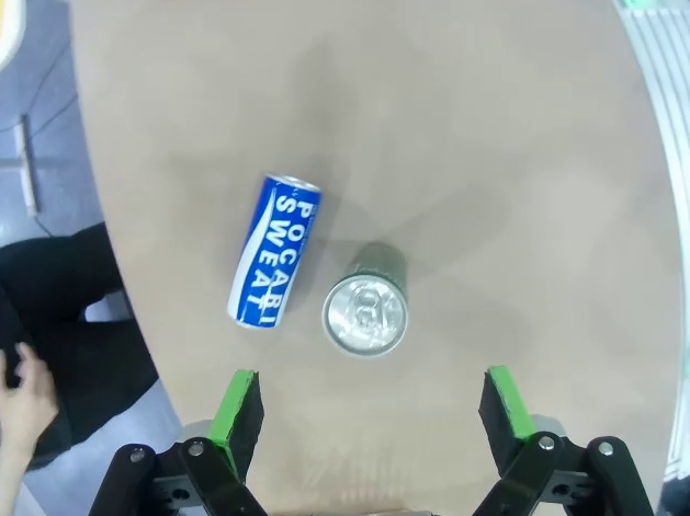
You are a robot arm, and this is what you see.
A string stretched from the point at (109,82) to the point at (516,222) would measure 18.1 inches.
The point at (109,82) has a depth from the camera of 14.6 inches.
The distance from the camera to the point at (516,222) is 13.3 inches.
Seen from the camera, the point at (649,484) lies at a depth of 14.2 inches.
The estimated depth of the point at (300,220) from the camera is 12.7 inches.
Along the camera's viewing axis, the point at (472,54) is 12.5 inches out.
